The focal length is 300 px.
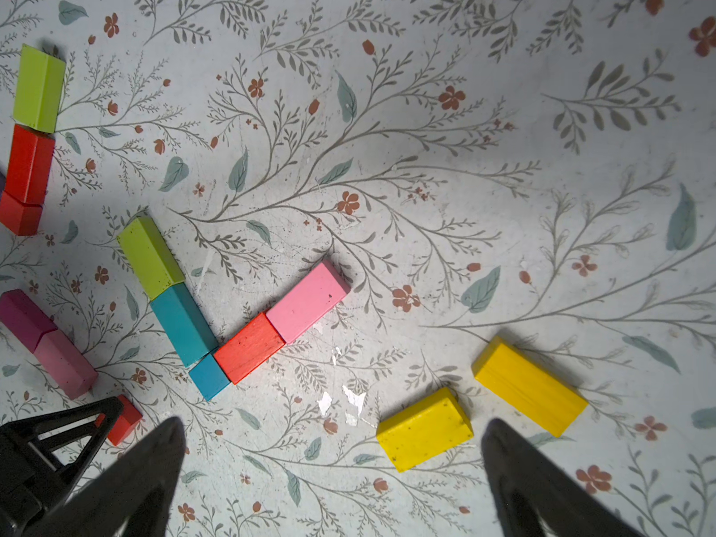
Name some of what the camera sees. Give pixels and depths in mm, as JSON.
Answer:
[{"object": "magenta block", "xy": [25, 317], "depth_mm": 273}]

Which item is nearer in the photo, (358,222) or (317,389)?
(358,222)

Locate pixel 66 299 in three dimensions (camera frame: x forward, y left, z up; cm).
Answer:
(27.8, 29.0, -2.9)

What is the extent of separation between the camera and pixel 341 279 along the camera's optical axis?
226 millimetres

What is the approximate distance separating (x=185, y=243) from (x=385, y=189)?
0.565ft

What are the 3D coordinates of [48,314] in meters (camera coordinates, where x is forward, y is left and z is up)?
(0.285, 0.317, -0.044)

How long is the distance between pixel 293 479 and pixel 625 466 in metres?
0.24

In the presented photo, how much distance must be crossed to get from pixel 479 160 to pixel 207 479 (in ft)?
1.11

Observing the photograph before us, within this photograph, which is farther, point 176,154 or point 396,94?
point 176,154

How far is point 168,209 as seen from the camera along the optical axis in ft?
0.80

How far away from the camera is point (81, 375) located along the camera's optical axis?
10.67 inches

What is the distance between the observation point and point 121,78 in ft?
0.78

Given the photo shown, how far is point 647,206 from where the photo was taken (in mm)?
187

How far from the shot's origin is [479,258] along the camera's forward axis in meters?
0.21

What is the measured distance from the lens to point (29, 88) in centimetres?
23.6

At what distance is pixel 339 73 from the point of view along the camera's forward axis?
207 mm

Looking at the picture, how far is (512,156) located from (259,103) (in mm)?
179
